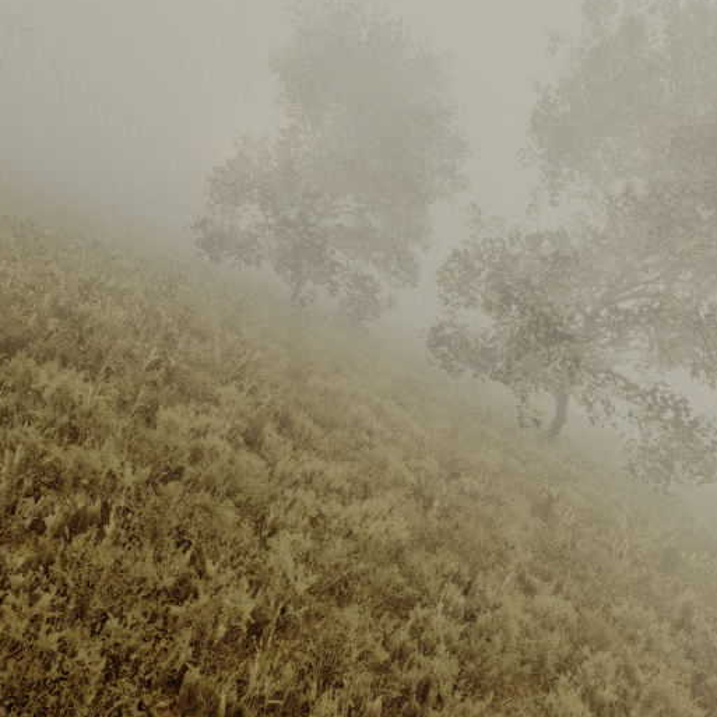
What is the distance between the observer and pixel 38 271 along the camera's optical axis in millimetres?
9792

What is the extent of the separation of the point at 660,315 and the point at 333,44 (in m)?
16.4

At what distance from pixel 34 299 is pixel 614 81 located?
1507 centimetres

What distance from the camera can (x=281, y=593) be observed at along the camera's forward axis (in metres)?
3.81

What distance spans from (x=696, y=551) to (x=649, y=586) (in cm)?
373

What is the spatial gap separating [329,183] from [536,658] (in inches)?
929

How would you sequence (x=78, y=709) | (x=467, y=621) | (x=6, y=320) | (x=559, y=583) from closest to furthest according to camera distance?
(x=78, y=709) → (x=467, y=621) → (x=559, y=583) → (x=6, y=320)

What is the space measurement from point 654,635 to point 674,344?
7.27 meters

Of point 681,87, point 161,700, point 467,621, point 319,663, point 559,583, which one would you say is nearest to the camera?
point 161,700

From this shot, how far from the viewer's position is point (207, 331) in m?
10.7

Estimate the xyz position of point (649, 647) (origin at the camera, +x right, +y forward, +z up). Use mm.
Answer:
(3442, 5290, -3395)

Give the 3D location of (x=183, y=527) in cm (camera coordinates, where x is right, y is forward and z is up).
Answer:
(-158, 436, -153)

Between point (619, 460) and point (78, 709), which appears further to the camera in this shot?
point (619, 460)

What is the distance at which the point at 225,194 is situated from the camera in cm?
1902

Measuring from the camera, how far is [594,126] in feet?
43.8

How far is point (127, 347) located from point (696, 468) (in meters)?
12.9

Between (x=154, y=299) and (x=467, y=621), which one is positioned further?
(x=154, y=299)

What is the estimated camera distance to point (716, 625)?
5577 millimetres

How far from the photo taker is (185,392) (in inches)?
288

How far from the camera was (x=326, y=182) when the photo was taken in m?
23.9

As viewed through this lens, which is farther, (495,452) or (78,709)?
(495,452)

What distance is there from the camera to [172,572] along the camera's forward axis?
3.89 metres

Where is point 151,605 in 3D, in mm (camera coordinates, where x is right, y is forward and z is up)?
(-1458, 3449, -1746)
